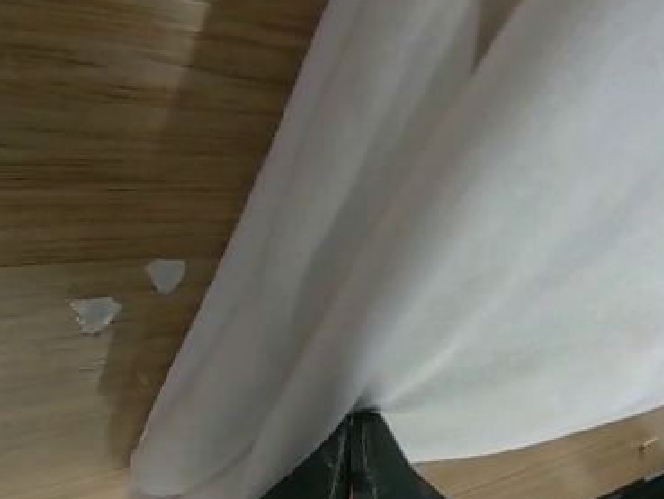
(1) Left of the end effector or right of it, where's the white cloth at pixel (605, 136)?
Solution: right
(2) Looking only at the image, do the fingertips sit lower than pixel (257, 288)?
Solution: yes
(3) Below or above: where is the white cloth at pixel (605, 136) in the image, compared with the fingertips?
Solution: above
